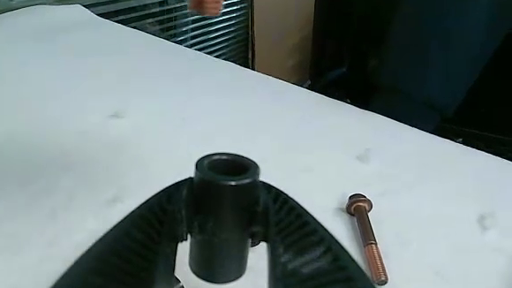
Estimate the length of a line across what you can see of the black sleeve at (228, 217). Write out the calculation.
Actual size ≈ 2.1 cm
Edges: (188, 219), (261, 217)
Size in pixels = √((261 − 188)² + (219 − 217)²) = 73 px
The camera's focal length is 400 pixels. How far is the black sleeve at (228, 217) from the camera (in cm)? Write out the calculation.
Depth = focal length × actual size / size in pixels = 400 × 2.1 / 73 = 11.5 cm
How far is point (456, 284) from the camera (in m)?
0.263
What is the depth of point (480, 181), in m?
0.363
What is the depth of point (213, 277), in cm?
12.2
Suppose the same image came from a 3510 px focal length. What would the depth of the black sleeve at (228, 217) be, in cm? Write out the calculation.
Depth = focal length × actual size / size in pixels = 3510 × 2.1 / 73 = 101.0 cm
